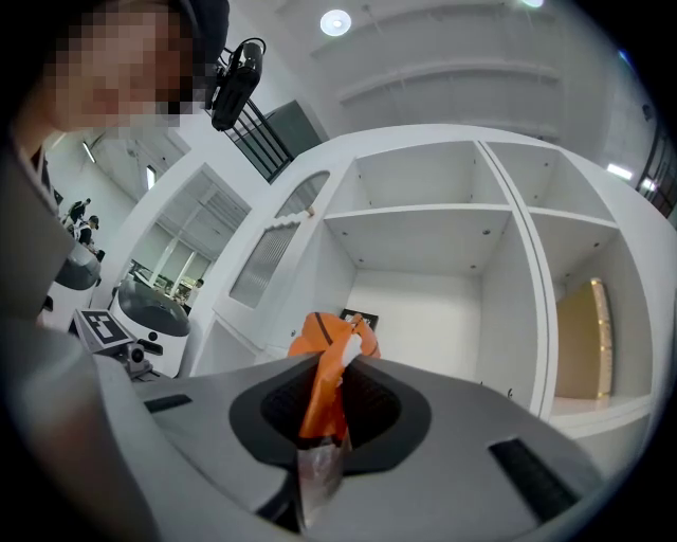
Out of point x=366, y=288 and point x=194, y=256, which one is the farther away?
Point x=194, y=256 is the farther one.

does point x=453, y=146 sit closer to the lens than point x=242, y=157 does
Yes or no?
yes

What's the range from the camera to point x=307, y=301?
About 1.1 feet.

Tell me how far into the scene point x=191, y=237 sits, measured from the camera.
Looks like 12.0 feet.

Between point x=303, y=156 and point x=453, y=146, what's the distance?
It comes to 8.0 feet.

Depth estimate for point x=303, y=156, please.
About 7.0 feet.

